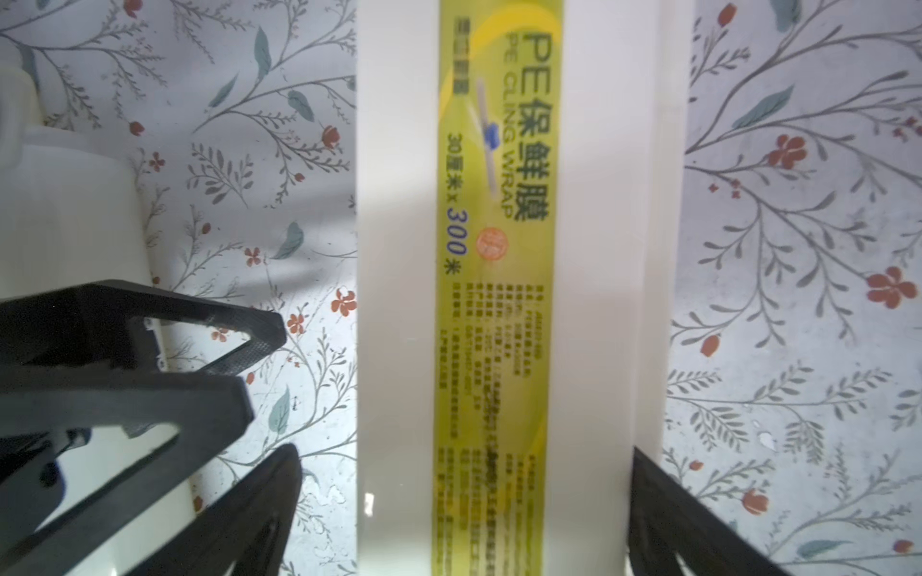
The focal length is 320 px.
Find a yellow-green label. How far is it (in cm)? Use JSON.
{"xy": [501, 39], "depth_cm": 7.8}
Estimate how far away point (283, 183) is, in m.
0.20
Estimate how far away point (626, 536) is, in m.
0.09
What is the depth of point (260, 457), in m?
0.22
